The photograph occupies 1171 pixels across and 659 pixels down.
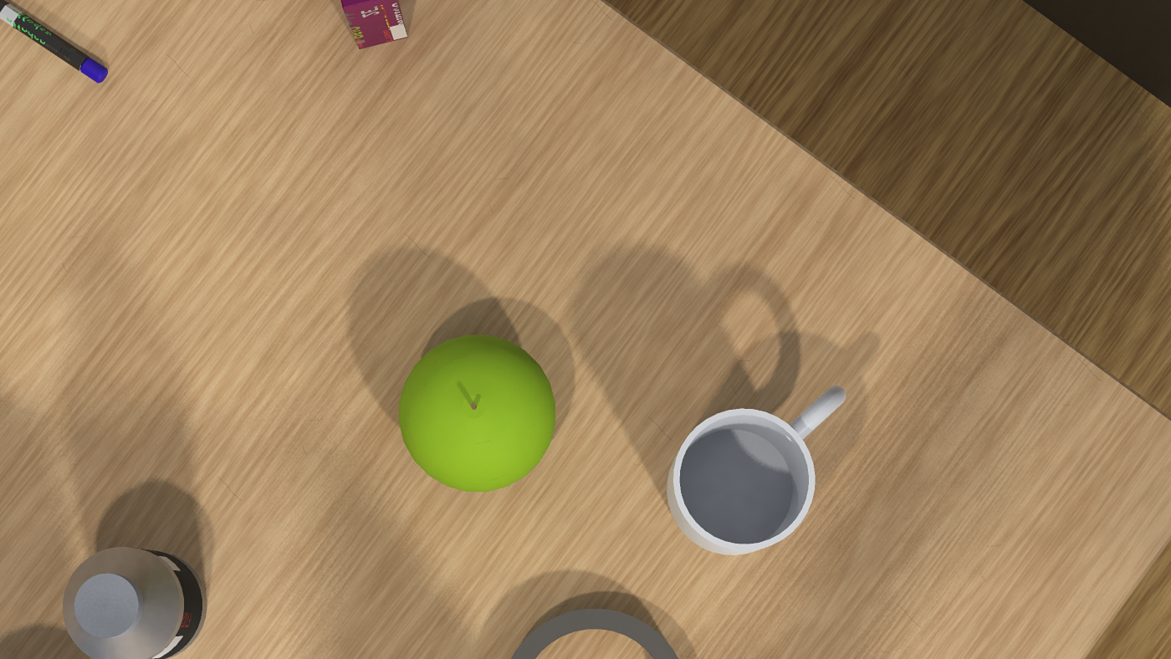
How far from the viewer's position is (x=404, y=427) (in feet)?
3.869

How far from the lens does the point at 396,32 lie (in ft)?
4.062

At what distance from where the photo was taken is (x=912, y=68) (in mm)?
1914

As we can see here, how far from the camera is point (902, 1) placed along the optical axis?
192.0cm

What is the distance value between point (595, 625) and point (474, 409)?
131 mm

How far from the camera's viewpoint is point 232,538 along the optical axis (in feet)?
4.017

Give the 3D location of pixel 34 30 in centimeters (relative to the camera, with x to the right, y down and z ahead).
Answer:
(-29.0, -15.8, 124.7)

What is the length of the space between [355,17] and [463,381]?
0.634 ft

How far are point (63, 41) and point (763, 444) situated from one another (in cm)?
42.5

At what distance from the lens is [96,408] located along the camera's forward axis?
1232mm

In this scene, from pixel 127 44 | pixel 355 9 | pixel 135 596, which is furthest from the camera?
pixel 127 44

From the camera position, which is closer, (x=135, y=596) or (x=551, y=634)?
(x=135, y=596)

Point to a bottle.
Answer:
(134, 605)

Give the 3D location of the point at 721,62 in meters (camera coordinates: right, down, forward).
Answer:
(0.110, -0.216, 1.914)

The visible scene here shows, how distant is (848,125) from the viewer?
1908mm

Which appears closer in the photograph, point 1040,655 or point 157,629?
point 157,629

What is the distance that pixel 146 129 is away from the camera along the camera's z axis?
1.250 m

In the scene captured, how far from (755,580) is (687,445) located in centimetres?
12.1
